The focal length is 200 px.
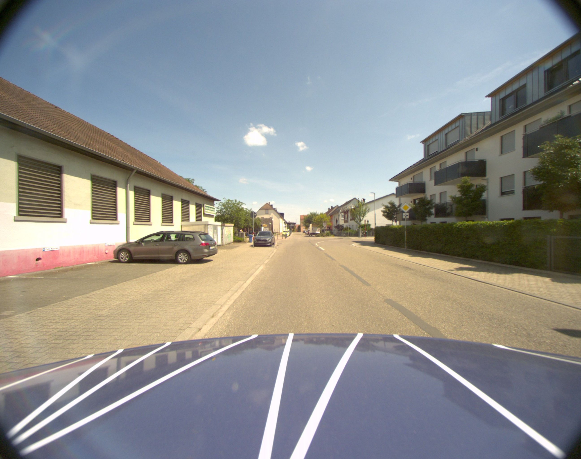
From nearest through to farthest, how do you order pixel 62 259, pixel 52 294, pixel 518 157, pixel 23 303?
pixel 23 303 < pixel 52 294 < pixel 62 259 < pixel 518 157

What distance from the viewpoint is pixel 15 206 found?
6729 mm

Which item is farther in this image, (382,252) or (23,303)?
(382,252)

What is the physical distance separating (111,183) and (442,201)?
982 inches

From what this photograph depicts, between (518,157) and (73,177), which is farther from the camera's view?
(518,157)

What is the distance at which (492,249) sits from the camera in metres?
8.98

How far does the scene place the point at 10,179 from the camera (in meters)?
6.57

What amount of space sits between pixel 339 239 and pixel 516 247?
22.0 m

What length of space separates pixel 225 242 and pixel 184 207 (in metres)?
4.94

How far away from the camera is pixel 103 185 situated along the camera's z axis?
988cm

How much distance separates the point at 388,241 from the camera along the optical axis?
19075mm

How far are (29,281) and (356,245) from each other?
2043 cm

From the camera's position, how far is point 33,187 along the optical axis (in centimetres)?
725

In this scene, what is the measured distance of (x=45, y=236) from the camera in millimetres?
7501

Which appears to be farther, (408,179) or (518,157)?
(408,179)

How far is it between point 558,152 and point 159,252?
626 inches

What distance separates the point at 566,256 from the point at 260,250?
51.0 feet

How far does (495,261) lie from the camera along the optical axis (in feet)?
29.8

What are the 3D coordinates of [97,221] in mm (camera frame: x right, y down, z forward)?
(-8973, -489, 9428)

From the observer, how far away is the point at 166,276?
288 inches

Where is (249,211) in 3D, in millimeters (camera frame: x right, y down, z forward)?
(-8393, -3998, 40795)

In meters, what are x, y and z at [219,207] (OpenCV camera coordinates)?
(-10.44, -3.57, 29.66)

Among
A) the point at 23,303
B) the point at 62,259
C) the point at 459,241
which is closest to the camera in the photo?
the point at 23,303
